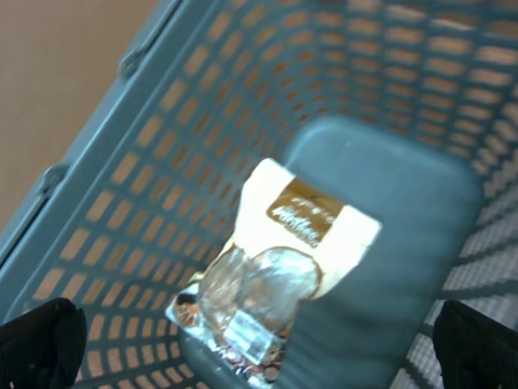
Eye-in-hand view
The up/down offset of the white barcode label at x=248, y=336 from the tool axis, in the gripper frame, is 9.2 in down.
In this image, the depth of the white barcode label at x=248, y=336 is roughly 15.1 in.
